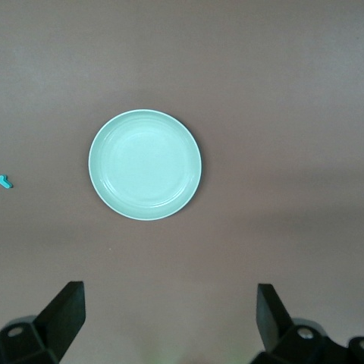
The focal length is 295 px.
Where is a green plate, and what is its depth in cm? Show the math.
Pixel: (146, 165)
Edge pixels: (88, 165), (202, 165)
Span in pixels = 202 - 88 = 114 px
True span ≈ 20.1 cm
Distance from the camera = focal length * true span / span in pixels = 295 * 20.1 / 114 = 52.0 cm
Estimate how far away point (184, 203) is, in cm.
53.4
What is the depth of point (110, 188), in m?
0.540
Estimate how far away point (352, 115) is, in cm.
51.7
